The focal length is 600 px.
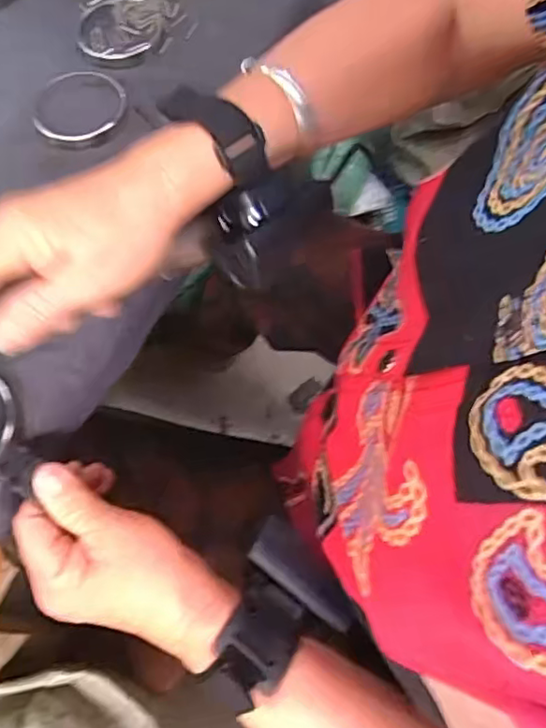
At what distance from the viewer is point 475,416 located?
0.788ft

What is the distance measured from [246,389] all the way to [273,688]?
22.34 inches

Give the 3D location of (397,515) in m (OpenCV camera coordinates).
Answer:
(0.048, 0.059, 0.257)

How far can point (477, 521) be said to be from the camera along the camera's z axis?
23.1cm

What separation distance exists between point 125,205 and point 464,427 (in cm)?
17.1

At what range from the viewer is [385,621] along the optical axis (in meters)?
0.268

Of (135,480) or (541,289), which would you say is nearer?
(541,289)

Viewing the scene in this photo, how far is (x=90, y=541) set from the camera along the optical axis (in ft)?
1.023

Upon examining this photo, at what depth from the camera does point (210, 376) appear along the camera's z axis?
0.850m

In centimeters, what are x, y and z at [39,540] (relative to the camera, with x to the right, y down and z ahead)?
(-12.6, 9.3, 31.6)

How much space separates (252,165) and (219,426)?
23.20 inches

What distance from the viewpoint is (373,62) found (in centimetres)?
31.0

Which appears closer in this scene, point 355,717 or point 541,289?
point 541,289

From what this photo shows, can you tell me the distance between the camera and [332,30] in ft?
1.000

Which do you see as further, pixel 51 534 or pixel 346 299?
pixel 346 299

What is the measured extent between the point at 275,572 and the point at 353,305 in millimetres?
236

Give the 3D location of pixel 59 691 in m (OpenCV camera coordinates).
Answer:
(-0.196, 0.291, 0.549)

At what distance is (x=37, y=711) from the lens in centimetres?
51.5

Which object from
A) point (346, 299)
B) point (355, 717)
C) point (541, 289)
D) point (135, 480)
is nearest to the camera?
point (541, 289)

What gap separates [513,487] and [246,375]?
25.73 inches

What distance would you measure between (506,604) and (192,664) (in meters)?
0.173

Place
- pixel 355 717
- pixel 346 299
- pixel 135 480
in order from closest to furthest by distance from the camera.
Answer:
pixel 355 717 → pixel 135 480 → pixel 346 299

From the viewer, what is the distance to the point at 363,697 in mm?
315
